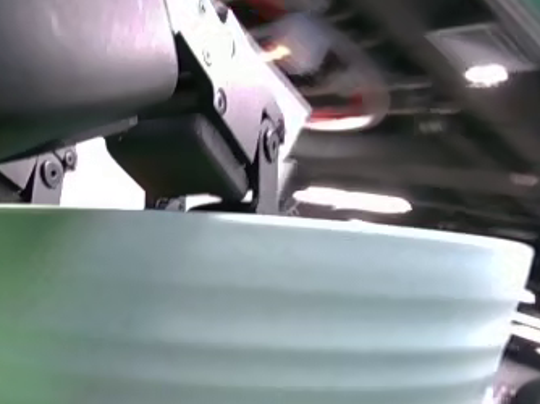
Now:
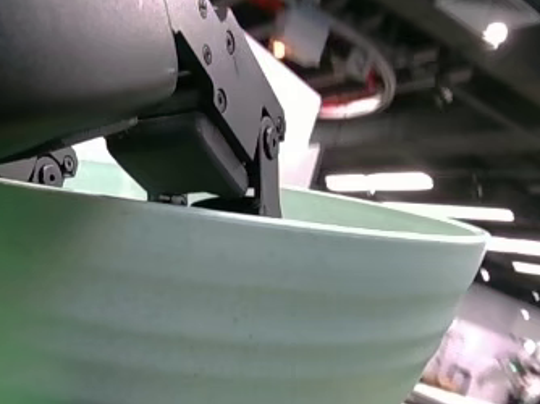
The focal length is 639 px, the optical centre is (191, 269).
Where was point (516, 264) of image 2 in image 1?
hidden
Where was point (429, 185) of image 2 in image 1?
[406, 209]
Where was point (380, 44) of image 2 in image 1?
[378, 65]
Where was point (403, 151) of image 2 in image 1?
[384, 174]
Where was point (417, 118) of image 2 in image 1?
[402, 144]
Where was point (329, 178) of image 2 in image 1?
[309, 190]
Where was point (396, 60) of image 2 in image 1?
[391, 83]
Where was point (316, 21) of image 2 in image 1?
[319, 32]
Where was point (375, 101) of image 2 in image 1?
[366, 119]
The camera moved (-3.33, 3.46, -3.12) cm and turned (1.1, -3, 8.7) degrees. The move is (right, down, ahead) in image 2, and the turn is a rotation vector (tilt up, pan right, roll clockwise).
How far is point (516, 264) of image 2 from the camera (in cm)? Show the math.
In image 1: hidden, so can't triangulate
Depth by eye ≈ 572.6 cm
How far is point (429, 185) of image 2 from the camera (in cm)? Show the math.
In image 1: (406, 209)
Lens distortion: small
Corrected for the turn = (406, 209) rotated by (-1.1, 3, -8.7) degrees = (432, 185)
Shift in x = 432 - 429 = 3 px, too small to triangulate
Depth by eye ≈ 585.7 cm
